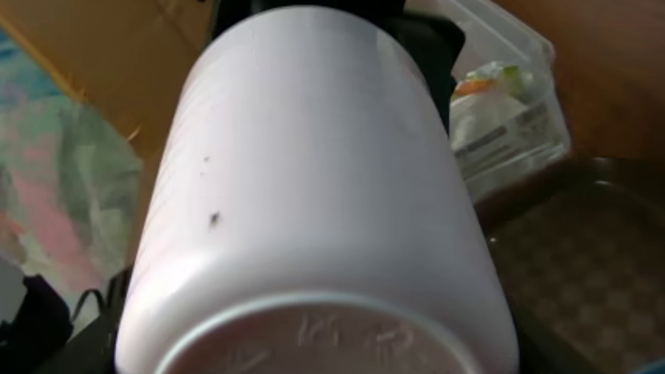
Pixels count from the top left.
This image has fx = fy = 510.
1. Guess how far the surface at (567, 301) is from the lens. [metres] Format: JSON
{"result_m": 0.330}
2. Distance of the surface at (233, 321) from the lens in metres? Format: JSON
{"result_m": 0.066}
3. From the camera's point of view, which is nearer: the surface at (79, 121) or the surface at (626, 182)? Format: JSON
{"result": "surface at (626, 182)"}
4. Out of the surface at (74, 268) and the surface at (524, 163), which is closer in? Format: JSON
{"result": "surface at (524, 163)"}
